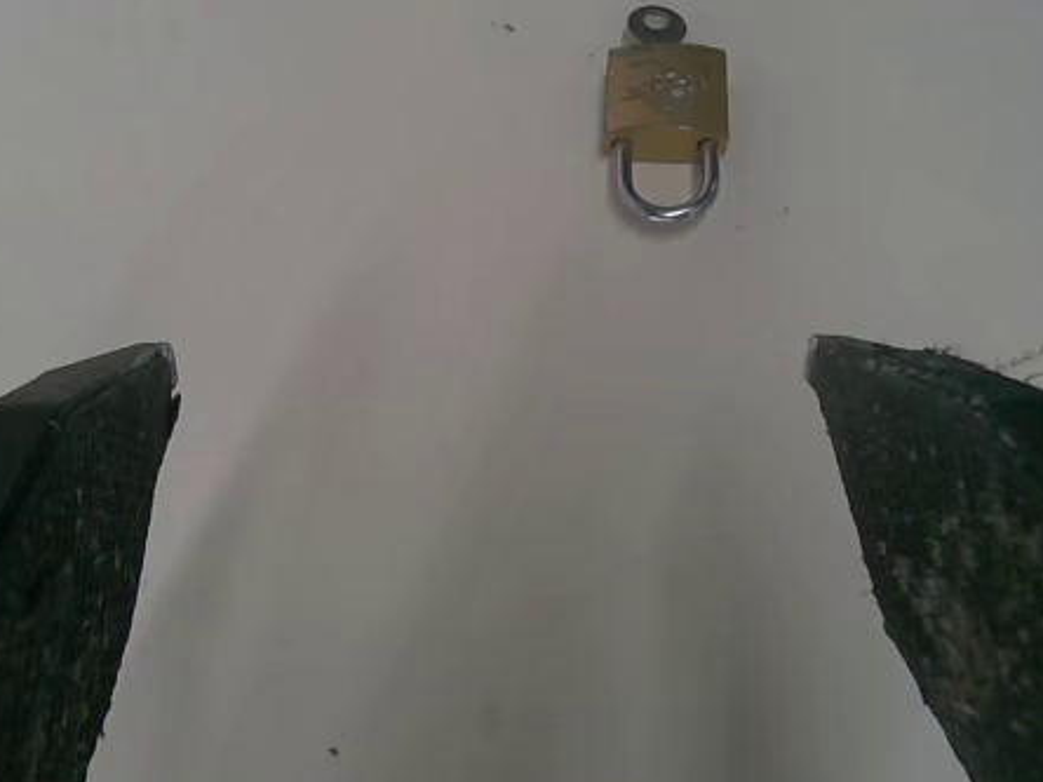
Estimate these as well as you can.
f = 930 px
### Would you mind estimating how wide the small brass padlock is?
0.022 m.

### How far is the small brass padlock from where the picture was taken?
0.178 m.

